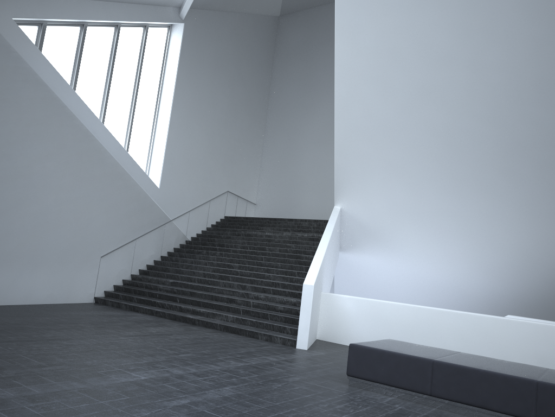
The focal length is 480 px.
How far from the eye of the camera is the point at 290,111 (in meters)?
23.9

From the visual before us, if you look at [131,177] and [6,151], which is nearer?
[6,151]

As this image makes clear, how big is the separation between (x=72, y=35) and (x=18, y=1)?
2.34 m

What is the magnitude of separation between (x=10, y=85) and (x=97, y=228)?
14.4ft

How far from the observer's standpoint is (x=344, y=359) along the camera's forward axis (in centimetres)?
881

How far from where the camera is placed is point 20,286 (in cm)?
1097

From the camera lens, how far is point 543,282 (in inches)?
477

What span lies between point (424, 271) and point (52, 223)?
10.6 m

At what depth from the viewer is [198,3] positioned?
16914mm

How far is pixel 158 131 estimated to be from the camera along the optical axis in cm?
1633

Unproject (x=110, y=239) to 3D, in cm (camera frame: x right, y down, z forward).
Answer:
(-479, 90, 1381)

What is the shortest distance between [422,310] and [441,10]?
5.95m

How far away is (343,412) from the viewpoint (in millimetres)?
5208

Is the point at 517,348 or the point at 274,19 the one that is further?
the point at 274,19

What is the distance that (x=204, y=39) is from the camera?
18.1m

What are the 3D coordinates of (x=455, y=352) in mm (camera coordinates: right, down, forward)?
(2599, 2100, 7015)

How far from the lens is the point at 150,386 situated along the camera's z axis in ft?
17.5

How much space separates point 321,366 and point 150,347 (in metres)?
2.75

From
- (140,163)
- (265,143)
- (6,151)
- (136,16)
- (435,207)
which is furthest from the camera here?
(265,143)

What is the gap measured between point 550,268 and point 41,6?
13.5 m

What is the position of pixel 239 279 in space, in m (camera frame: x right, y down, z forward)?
(-1.04, 1.97, 13.31)

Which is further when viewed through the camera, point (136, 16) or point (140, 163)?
point (140, 163)

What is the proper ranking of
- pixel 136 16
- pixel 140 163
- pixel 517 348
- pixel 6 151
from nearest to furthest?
pixel 517 348 < pixel 6 151 < pixel 136 16 < pixel 140 163
